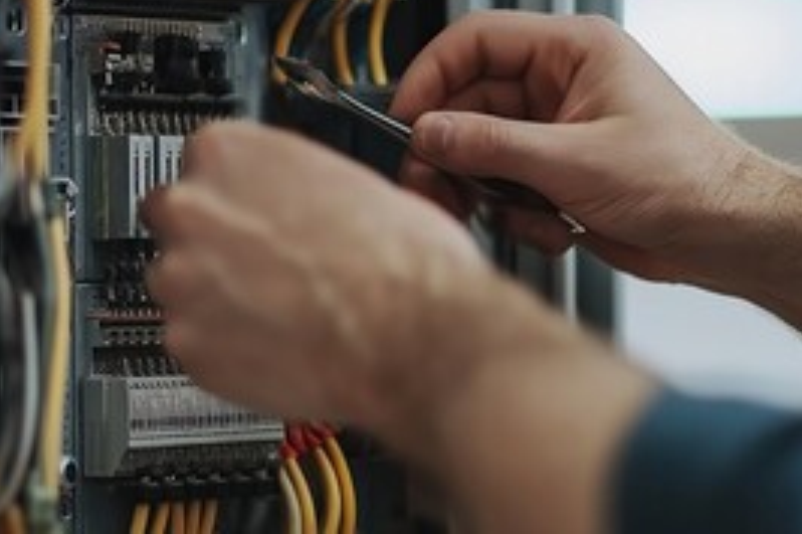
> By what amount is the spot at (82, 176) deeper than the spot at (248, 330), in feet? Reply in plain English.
Close to 1.0 ft.
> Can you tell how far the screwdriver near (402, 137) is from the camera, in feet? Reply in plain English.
4.6 ft, roughly.
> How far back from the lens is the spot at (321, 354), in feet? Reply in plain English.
Close to 3.6 ft.
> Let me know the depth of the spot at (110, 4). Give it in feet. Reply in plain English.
Around 4.7 ft.
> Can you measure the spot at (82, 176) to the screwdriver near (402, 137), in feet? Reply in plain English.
Approximately 0.4 ft.
